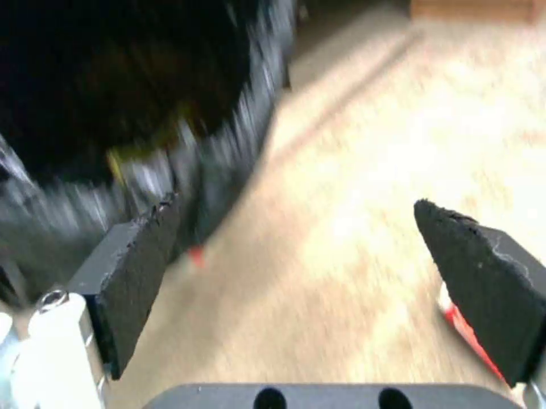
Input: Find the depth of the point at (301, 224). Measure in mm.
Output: around 508 millimeters
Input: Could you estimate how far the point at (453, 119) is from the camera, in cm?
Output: around 61.3 centimeters
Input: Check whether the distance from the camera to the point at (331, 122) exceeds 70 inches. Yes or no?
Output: no
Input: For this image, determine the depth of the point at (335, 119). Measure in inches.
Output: around 27.8 inches
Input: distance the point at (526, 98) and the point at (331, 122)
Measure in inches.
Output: around 16.7 inches
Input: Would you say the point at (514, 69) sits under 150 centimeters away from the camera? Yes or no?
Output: yes
